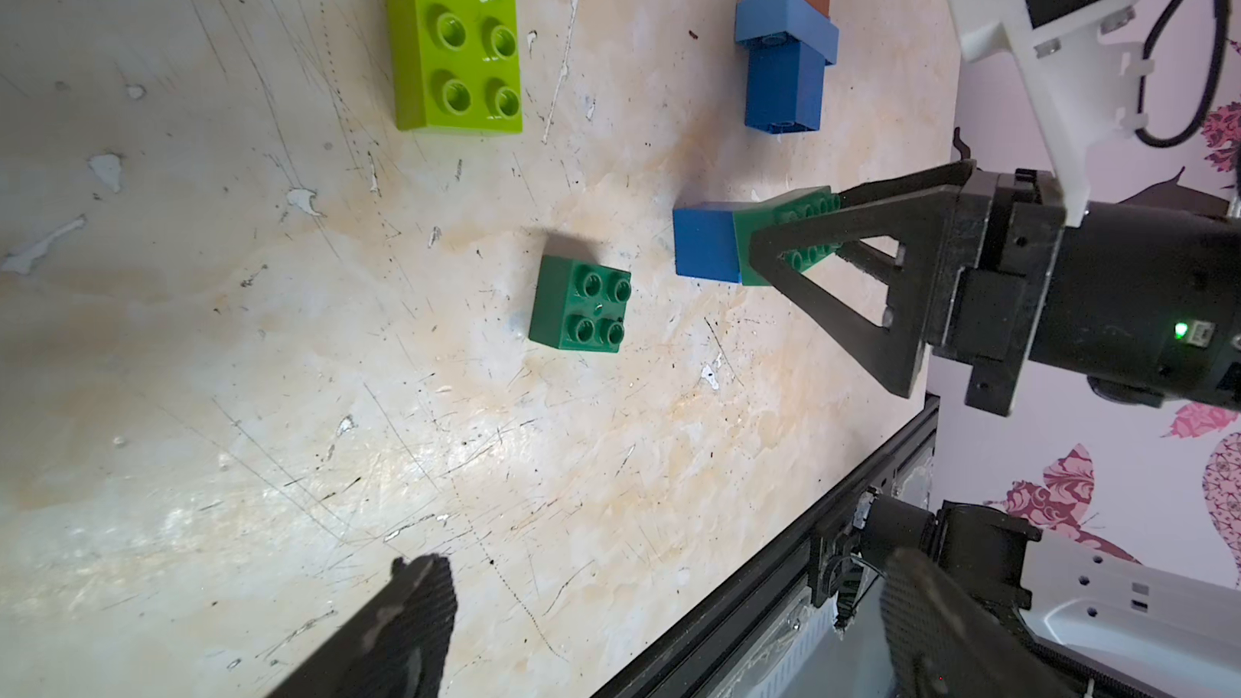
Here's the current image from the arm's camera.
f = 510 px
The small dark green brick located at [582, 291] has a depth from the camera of nineteen centimetres.
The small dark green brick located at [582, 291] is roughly four centimetres across.
